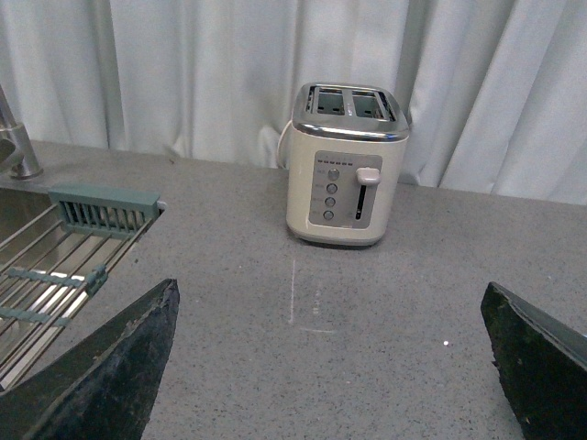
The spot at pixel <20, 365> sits 16.3 in from the camera.
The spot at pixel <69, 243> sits 24.6 in from the camera.
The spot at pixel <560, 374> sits 2.9 in from the camera.
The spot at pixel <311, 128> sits 17.4 in from the camera.
